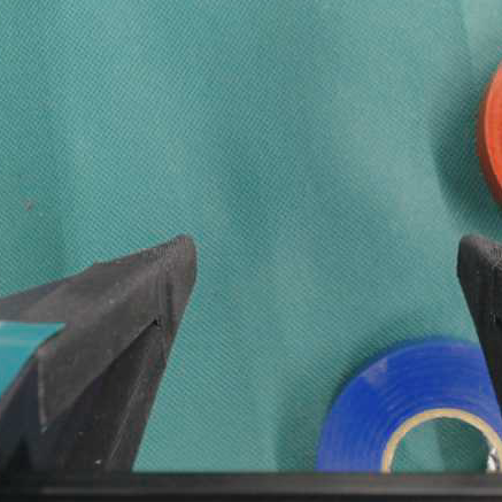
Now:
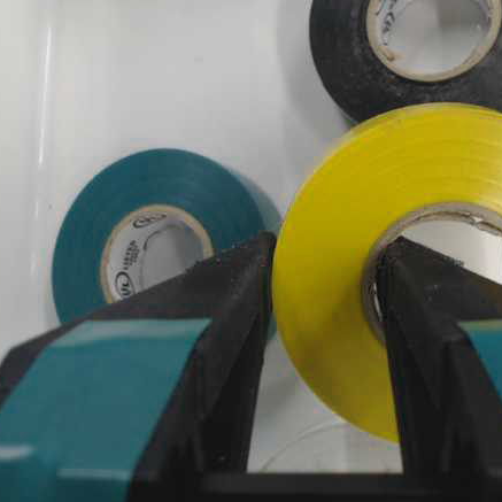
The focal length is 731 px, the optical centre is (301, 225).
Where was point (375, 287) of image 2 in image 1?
moved
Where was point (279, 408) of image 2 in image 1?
out of view
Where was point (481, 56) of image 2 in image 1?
out of view
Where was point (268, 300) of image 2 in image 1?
on the gripper
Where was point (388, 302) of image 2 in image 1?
on the gripper
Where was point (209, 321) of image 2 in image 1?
on the gripper
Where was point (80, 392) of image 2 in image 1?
on the gripper
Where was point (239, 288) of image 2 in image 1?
on the gripper
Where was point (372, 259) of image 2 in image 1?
moved
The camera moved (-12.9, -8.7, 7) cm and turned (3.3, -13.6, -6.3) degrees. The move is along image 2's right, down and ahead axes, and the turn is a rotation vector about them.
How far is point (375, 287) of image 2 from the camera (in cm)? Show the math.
Same point in image 1: it moved, so can't triangulate
Estimated depth ≈ 13.5 cm
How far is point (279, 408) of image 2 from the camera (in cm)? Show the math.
Same point in image 1: out of view, so can't triangulate
Estimated depth ≈ 21.4 cm
